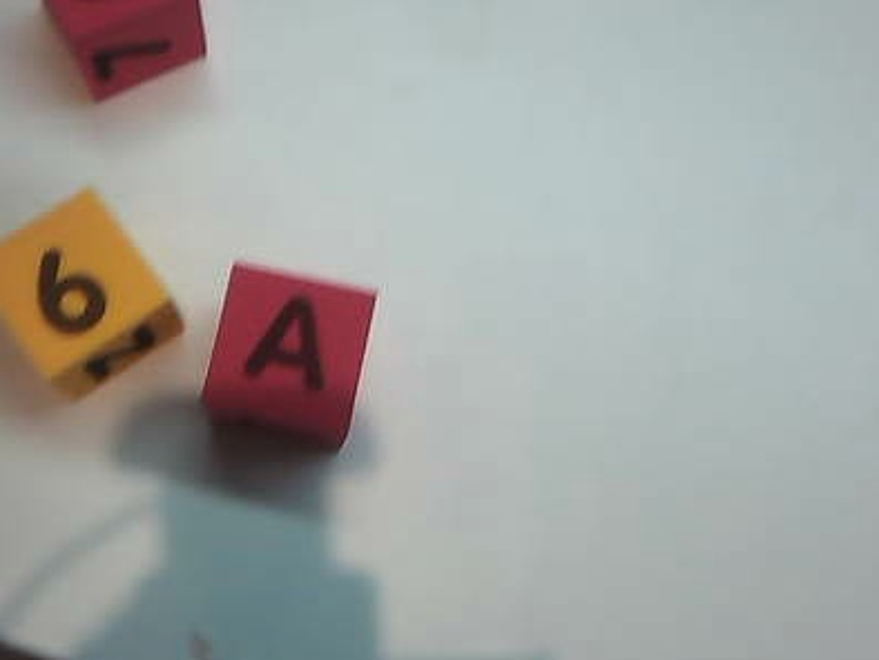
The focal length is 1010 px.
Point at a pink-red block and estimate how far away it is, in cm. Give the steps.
Pixel: (286, 362)
Opposite edges: (272, 425), (306, 280)
Size in the image = sqrt((306 - 272)^2 + (425 - 280)^2) = 149 px
Physical size: about 5.1 cm
Distance = focal length * physical size / size in the image = 1010 * 5.1 / 149 = 34.6 cm
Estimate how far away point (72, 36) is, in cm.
36.2
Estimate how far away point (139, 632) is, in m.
0.363
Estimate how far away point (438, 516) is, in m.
0.378
